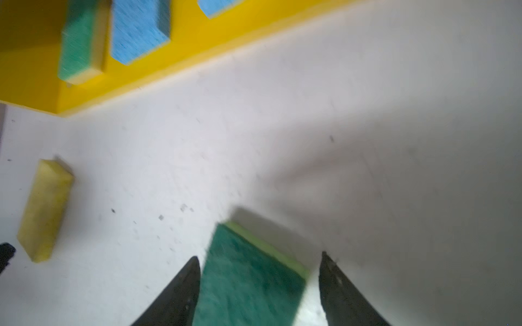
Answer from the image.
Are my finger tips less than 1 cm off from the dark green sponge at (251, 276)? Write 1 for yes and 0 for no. 0
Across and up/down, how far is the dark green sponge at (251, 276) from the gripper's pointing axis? left: 0.4 cm; down: 2.7 cm
